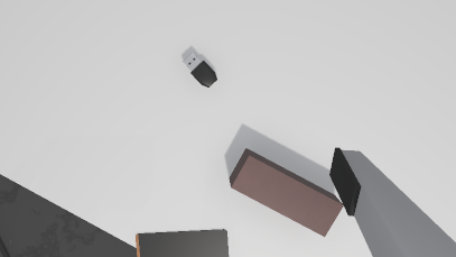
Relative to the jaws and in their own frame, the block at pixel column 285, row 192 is 9 centimetres to the right, 17 centimetres down and 20 centimetres forward.
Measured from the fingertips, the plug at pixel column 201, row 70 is 26 centimetres away.
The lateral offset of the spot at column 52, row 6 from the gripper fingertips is 11 centimetres to the left.
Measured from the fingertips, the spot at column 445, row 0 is 36 centimetres away.
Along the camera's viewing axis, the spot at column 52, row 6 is 40 centimetres out.
